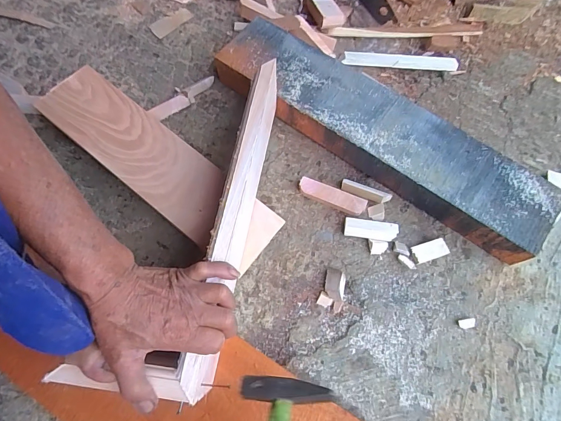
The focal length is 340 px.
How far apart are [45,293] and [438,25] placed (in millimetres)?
790

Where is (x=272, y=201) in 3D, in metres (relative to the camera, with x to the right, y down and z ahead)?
(-0.014, -0.015, 0.563)

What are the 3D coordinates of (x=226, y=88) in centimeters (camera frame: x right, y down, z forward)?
(-10.0, -22.7, 64.2)

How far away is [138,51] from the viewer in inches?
26.51

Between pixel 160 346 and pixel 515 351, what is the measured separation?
47.4cm

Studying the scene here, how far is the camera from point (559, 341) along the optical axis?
485mm

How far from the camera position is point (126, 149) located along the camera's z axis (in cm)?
54.4

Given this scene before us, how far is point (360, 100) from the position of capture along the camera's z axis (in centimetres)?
56.0

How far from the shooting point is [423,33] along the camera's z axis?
69.0cm

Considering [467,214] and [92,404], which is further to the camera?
[467,214]

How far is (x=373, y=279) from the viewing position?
1.694 ft

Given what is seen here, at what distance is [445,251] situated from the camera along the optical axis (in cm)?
52.5

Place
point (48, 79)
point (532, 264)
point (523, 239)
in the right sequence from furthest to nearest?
point (48, 79)
point (532, 264)
point (523, 239)

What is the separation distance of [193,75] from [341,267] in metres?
0.446

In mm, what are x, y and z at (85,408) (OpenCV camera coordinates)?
(-239, 243, 421)

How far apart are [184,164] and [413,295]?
0.402m

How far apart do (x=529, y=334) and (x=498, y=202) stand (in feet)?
0.631

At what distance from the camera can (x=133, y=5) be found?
0.720 m

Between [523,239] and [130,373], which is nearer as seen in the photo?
[130,373]

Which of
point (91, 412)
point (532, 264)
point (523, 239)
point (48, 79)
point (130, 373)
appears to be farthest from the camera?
point (48, 79)

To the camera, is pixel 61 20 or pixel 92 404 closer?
pixel 92 404

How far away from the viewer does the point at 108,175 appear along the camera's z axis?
22.55 inches

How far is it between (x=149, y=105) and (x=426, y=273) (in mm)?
551
